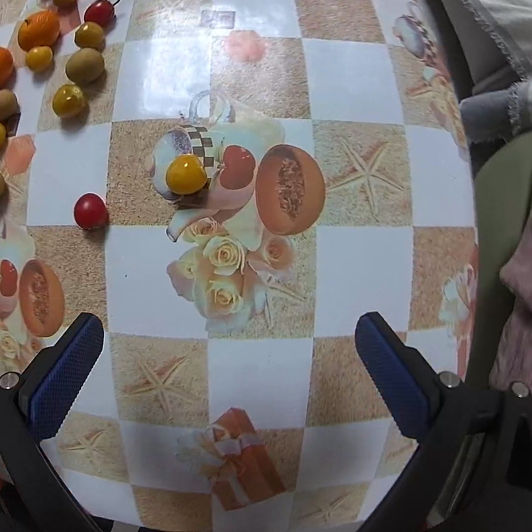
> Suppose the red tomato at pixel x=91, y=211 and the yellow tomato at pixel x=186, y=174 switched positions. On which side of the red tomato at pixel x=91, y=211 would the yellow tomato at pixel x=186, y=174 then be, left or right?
left
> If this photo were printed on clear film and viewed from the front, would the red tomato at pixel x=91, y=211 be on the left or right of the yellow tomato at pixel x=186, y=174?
left
